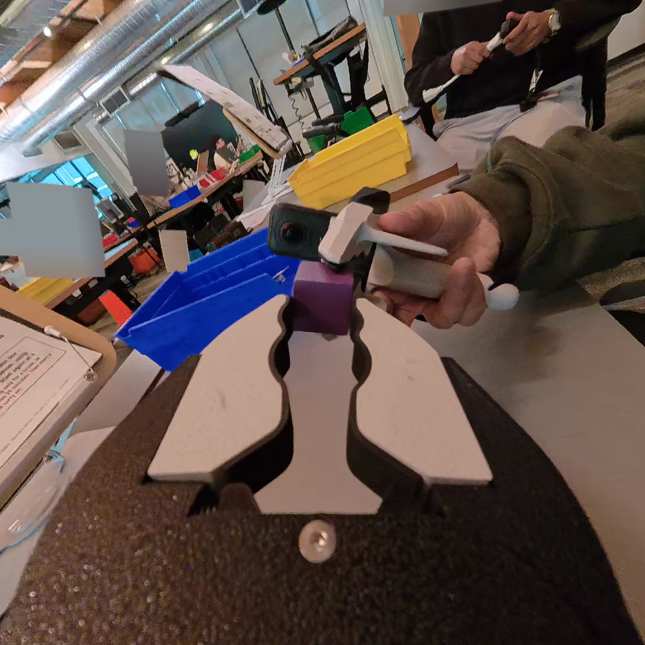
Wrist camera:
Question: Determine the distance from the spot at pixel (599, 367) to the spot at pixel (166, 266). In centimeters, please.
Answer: Straight line: 368.4 cm.

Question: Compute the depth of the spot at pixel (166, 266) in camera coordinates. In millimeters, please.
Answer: The spot at pixel (166, 266) sits about 3335 mm away.

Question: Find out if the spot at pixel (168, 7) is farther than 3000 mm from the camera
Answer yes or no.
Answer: yes

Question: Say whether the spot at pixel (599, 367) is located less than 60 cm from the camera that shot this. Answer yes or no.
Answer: yes

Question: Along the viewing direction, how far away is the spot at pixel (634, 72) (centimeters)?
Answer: Roughly 261.5 cm from the viewpoint.

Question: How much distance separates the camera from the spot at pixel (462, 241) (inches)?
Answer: Around 9.4 in.

